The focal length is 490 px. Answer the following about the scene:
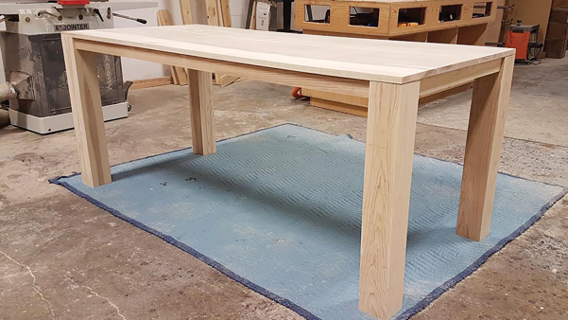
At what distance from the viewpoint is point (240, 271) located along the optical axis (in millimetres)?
1618

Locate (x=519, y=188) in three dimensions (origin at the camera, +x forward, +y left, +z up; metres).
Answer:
(2.25, -1.09, -0.13)

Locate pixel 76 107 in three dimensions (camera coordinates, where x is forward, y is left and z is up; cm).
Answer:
(225, 93, 24)

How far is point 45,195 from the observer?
224cm

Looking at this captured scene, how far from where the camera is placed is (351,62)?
1.33 m

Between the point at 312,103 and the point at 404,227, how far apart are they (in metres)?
2.56

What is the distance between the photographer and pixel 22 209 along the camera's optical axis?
210cm

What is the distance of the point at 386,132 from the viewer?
1211 mm

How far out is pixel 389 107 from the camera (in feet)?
3.86

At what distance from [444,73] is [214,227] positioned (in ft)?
3.44

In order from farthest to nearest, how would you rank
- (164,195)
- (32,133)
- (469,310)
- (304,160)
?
(32,133) > (304,160) > (164,195) > (469,310)

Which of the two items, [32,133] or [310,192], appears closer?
[310,192]

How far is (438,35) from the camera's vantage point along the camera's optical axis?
394cm

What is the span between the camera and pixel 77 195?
2247 mm

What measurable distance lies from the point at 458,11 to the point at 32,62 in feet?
10.2

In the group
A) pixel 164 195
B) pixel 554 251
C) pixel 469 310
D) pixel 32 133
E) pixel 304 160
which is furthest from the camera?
pixel 32 133

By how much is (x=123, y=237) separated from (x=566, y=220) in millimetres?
1741

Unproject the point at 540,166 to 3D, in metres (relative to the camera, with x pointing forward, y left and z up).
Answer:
(2.55, -1.36, -0.03)

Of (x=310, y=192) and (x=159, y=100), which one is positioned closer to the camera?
(x=310, y=192)

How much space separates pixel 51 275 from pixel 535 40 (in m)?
6.13

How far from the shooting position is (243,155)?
2727 mm

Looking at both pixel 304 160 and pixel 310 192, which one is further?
pixel 304 160

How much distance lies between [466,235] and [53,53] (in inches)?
102
